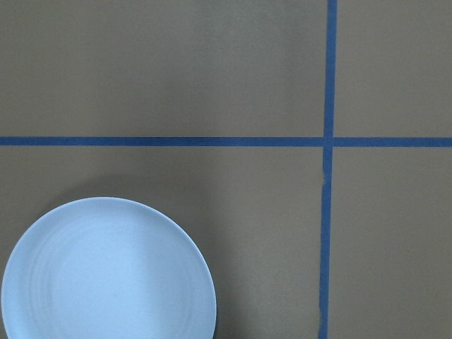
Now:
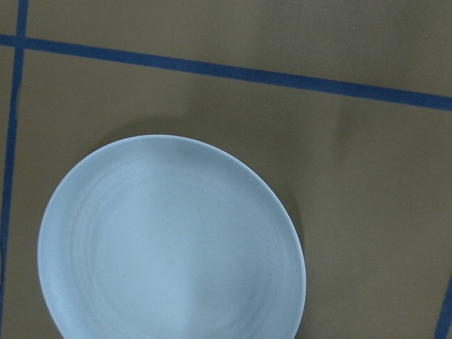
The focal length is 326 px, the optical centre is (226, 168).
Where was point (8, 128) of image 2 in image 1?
out of view
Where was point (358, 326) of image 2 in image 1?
[266, 315]
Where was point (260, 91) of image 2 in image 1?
[162, 152]
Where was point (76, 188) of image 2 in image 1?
[28, 251]
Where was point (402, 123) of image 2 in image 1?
[265, 160]
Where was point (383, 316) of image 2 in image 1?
[282, 302]
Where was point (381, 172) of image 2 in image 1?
[258, 197]
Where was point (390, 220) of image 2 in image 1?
[271, 231]
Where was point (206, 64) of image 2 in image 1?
[119, 138]
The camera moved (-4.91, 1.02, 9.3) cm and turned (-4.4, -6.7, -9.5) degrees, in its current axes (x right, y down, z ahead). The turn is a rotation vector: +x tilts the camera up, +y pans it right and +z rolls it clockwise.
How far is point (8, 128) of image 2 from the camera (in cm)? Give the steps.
Same point in image 1: out of view, so can't triangulate
Depth by eye ≈ 30.5 cm
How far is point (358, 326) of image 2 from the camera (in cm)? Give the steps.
Same point in image 1: (266, 315)
Lens distortion: small
With the camera's turn undone = (266, 315) rotated by (4.4, 6.7, 9.5) degrees = (281, 296)
Disparity in x = 281 − 358 = -77 px
Pixels from centre = 281 − 226 = 55 px
Depth = (focal length × move right − pixels from centre × move ahead) ÷ disparity = (326 × (-4.91) − 55 × 9.3) ÷ (-77) = (-1600.66 − 511.5) ÷ (-77) = -2112.16 ÷ (-77) = 27.4 cm
